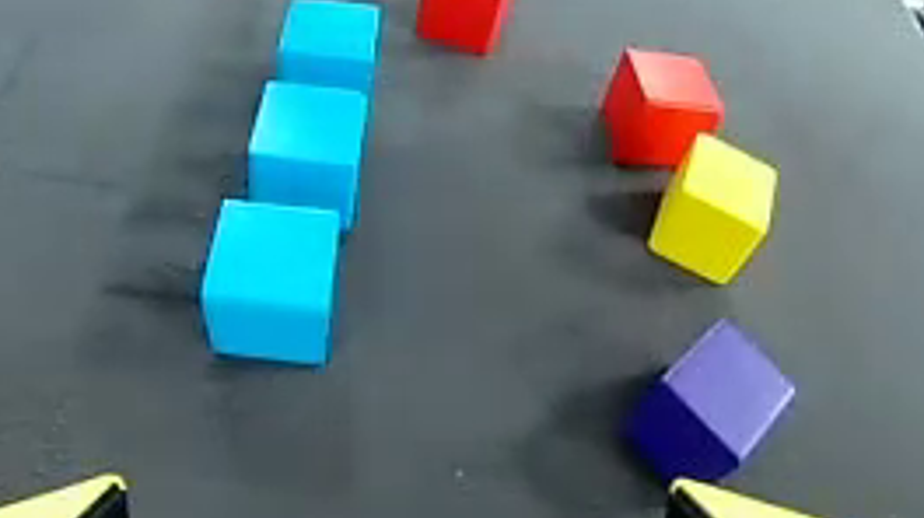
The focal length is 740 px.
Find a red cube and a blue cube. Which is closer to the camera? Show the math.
Red cube: pixel (659, 103), depth ≈ 23.1 cm
Blue cube: pixel (271, 267), depth ≈ 17.5 cm
Compare the depths: 17.5 < 23.1
Closer: blue cube
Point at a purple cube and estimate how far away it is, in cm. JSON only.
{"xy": [715, 407], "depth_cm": 16.4}
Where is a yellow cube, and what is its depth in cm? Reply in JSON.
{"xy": [715, 215], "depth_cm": 20.7}
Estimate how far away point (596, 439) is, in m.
0.19
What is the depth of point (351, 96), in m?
0.21
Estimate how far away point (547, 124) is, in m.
0.26
